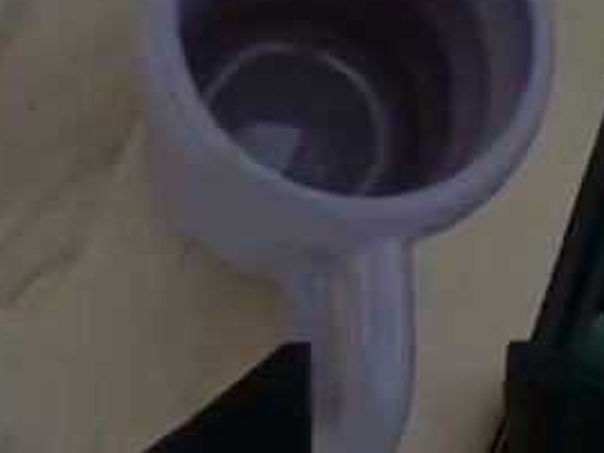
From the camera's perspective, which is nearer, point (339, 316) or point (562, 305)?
point (339, 316)

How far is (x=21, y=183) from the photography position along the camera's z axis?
0.23 m

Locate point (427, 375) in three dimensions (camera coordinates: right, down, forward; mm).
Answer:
(43, 51, 248)

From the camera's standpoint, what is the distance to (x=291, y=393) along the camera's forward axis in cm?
8.5

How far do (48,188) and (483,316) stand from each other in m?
0.15

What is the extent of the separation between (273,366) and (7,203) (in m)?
0.16

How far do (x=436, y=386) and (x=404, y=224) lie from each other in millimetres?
122

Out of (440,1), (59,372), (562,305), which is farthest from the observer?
(562,305)

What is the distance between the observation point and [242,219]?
15.6cm

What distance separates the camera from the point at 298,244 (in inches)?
5.98

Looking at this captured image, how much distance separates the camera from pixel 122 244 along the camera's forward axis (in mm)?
235

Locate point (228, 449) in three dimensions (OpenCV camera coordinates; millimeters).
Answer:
(-7, 22, 71)

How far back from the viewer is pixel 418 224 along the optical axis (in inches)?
5.64

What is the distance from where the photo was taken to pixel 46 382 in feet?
0.74

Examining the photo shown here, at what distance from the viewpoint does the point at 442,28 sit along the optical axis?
0.575 ft

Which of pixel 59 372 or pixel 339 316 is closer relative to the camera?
pixel 339 316

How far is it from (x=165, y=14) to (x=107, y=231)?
0.351 feet
